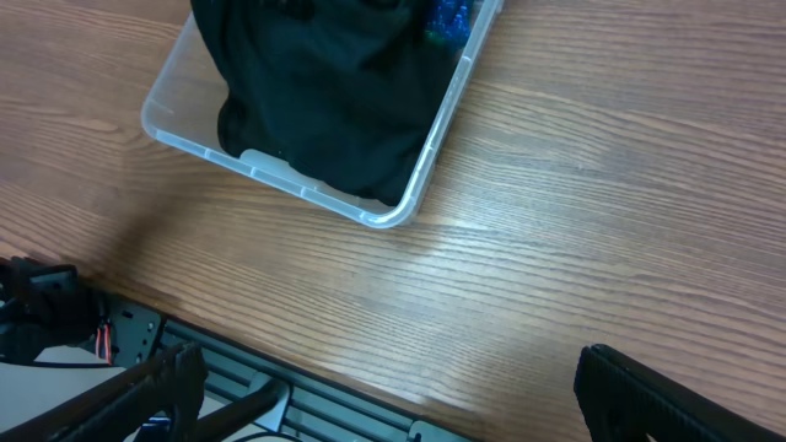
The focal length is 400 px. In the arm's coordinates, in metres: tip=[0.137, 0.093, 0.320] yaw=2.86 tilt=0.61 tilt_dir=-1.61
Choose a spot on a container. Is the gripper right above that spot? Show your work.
Container: at (187, 96)
Spot straight below the gripper: (443, 303)
Error right in the image ≈ -0.249 m
Error up in the image ≈ 0.206 m
Image right, in the arm's axes = (cos(yaw), sin(yaw)) = (cos(2.86), sin(2.86)) = (-0.961, 0.278)
Image up, in the arm's axes = (-sin(yaw), cos(yaw)) = (-0.278, -0.961)
Move = error right × image right + error up × image up = -0.249 × (-0.961, 0.278) + 0.206 × (-0.278, -0.961) = (0.182, -0.267) m
Target = tip + move = (0.137, 0.093) + (0.182, -0.267) = (0.319, -0.174) m
Distance to move = √(0.182² + (-0.267)²) = 0.323 m
Lined up (within 0.02 m)? 0.323 ≥ 0.02, so no
